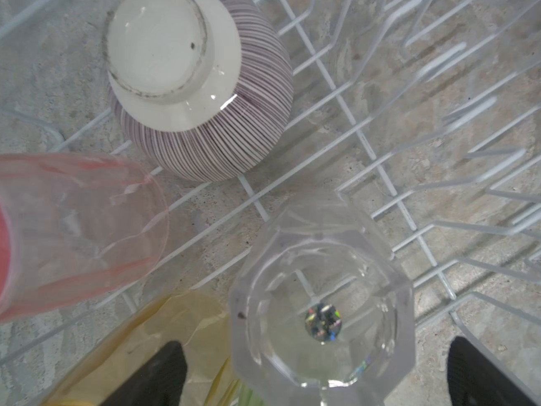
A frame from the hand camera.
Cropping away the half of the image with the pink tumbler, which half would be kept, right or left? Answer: right
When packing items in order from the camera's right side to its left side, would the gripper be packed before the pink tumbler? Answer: yes
